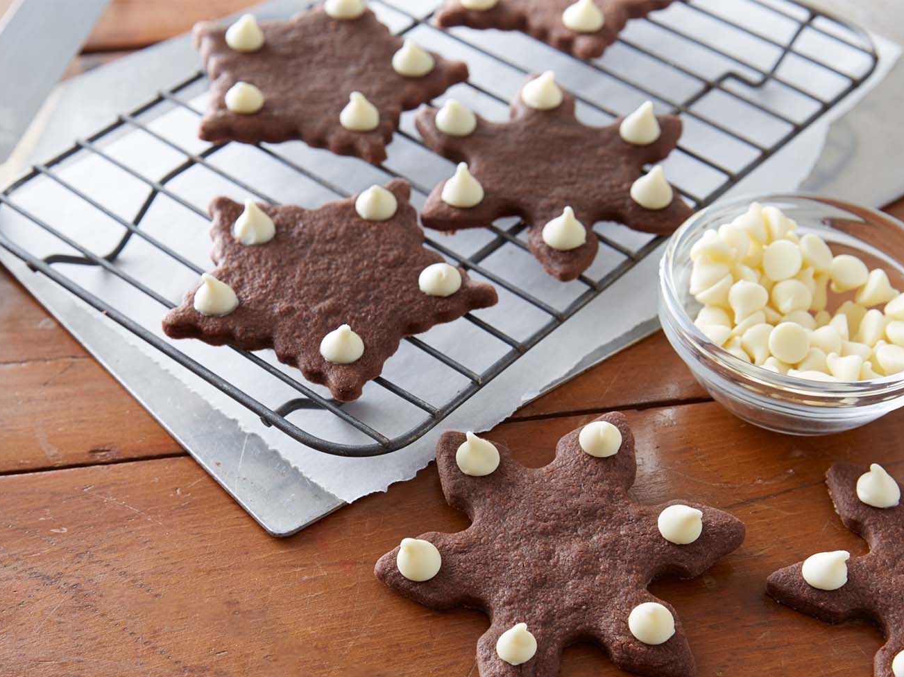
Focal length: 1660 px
the bowl of white chocolate chips seen at (809, 309) to the chocolate star cookie seen at (560, 560) straight line: 13.0 centimeters
the chocolate star cookie seen at (560, 560) distance from lens: 47.6 centimeters
estimated 3D distance, the glass bowl seen at (802, 393) to the clear glass bowl rim seen at (800, 384): 0.5 centimeters
